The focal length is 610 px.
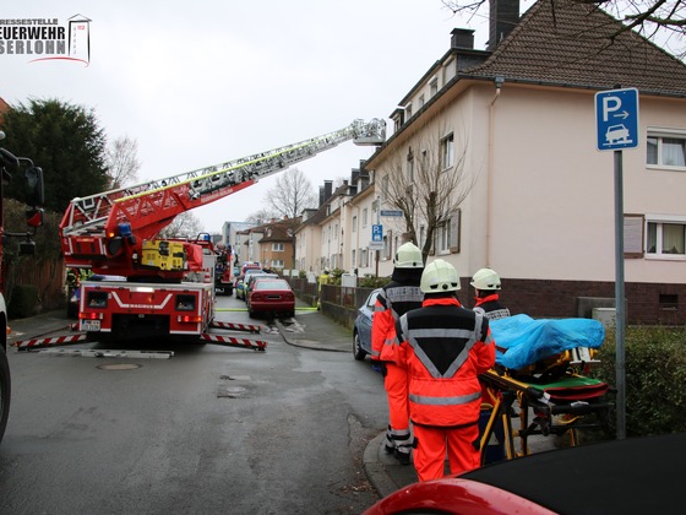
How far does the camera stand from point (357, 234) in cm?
3794

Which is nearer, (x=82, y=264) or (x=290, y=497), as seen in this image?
(x=290, y=497)

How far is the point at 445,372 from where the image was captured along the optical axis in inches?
149

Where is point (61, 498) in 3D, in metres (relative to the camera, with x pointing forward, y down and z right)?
(4.47, 1.77, -2.07)

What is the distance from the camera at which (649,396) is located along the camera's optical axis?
4.56 metres

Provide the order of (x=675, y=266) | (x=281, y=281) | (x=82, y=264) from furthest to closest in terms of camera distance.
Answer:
(x=281, y=281)
(x=675, y=266)
(x=82, y=264)

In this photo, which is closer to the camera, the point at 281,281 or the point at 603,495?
the point at 603,495

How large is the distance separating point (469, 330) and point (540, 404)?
0.71 meters

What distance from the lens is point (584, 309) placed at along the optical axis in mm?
17186

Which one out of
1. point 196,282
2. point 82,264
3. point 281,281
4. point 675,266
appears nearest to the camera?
point 82,264

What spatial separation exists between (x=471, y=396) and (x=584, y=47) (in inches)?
649

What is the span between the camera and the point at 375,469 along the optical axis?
5.28 metres

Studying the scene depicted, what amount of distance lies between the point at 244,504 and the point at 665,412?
10.3 ft

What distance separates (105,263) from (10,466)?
8.13 metres

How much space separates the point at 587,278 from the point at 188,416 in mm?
13665

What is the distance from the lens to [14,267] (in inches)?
699

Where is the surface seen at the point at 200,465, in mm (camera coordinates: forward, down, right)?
(5361, 1835, -1261)

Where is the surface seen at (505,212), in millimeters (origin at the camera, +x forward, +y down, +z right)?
(17353, -1278, 4637)

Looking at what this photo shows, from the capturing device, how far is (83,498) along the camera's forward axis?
448 centimetres

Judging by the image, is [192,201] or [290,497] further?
[192,201]

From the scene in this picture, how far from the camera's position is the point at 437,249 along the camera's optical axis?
19.7 metres

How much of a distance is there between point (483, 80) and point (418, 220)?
504cm

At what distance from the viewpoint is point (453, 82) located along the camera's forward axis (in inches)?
675
